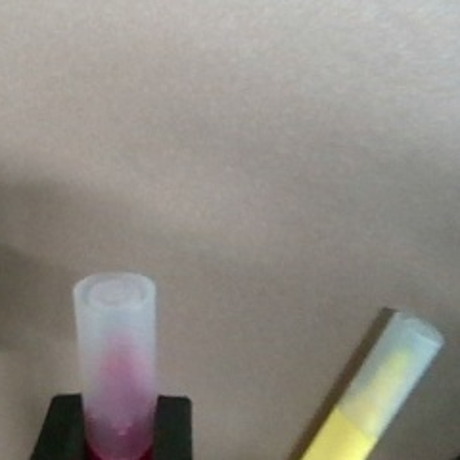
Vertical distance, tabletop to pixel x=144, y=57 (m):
0.000
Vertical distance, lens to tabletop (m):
0.174
